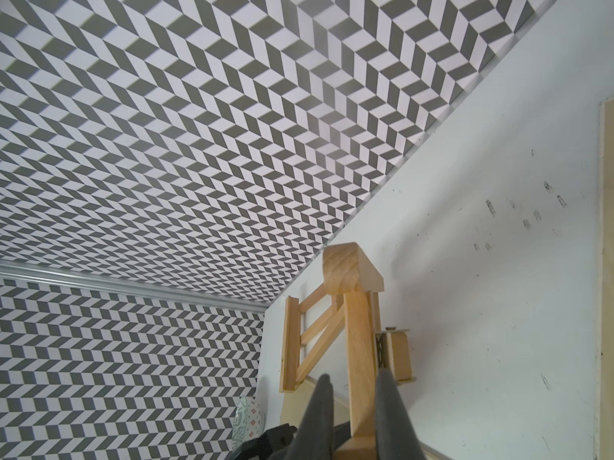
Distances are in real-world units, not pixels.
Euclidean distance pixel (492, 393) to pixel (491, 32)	0.374 m
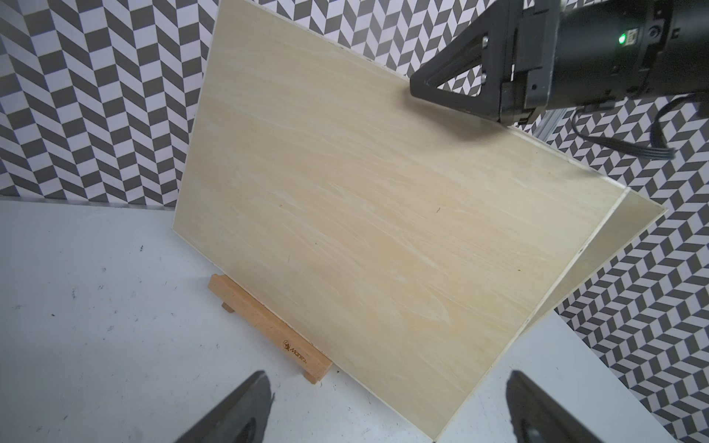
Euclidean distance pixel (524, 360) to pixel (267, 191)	0.541 m
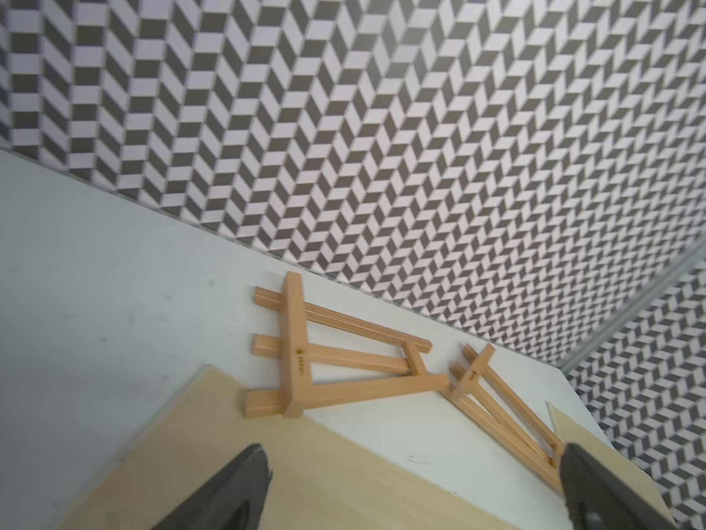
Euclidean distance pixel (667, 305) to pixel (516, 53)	0.726 m
